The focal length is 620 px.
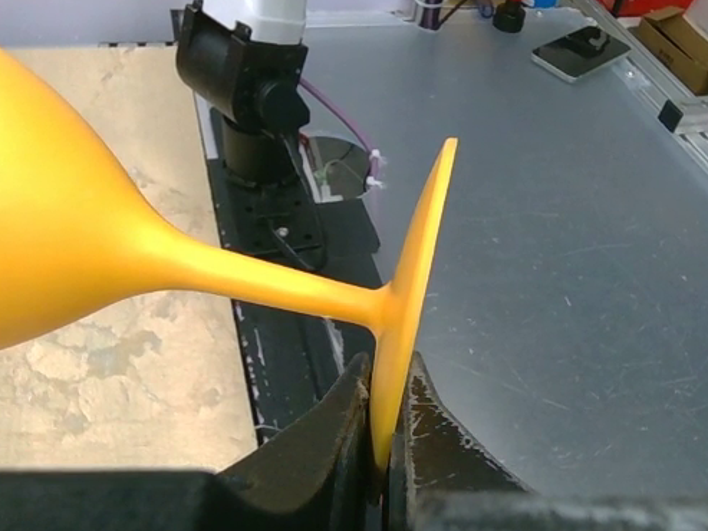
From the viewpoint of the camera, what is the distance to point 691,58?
245.0cm

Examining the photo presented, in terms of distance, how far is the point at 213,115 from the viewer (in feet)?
2.01

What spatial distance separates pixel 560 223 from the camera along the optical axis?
552 millimetres

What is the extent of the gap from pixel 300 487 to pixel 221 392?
1.194 ft

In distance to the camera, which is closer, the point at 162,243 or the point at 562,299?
the point at 162,243

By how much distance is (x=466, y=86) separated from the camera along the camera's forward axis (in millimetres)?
689

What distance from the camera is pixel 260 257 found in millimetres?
493

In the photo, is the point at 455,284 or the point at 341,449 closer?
the point at 341,449

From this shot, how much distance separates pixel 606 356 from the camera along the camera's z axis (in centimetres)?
45.5

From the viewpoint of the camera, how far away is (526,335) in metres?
0.46

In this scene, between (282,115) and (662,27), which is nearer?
(282,115)

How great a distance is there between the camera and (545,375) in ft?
1.44

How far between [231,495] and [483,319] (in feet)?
1.46

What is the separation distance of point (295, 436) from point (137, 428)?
34.0 cm

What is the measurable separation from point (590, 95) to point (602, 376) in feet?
1.32

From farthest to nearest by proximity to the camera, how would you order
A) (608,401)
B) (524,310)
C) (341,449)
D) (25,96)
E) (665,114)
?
(665,114) → (524,310) → (608,401) → (25,96) → (341,449)

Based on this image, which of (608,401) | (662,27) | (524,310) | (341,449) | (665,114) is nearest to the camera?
(341,449)

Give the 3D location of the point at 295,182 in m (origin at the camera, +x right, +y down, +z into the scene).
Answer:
(-0.049, -0.071, 0.543)

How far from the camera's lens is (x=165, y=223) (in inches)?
5.24

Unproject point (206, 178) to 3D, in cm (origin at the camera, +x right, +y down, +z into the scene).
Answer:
(-12.8, -7.7, 56.2)

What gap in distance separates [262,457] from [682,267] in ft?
1.76

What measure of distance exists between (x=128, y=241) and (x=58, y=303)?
17 mm

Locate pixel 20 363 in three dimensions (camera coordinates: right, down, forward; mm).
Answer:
(-215, 64, 427)
